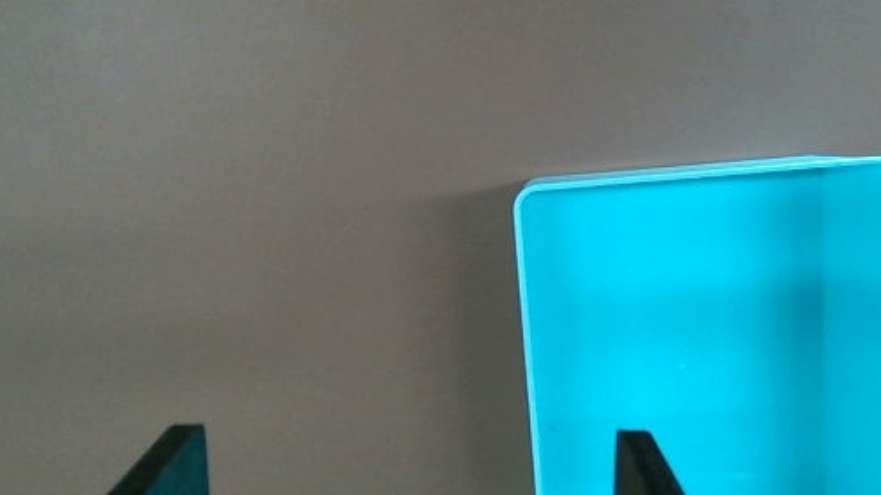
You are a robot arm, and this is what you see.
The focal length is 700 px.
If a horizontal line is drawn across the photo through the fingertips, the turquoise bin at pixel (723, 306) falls above it.
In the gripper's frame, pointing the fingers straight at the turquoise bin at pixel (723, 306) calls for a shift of 21cm right and 7cm down.
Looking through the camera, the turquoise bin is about 52cm away.
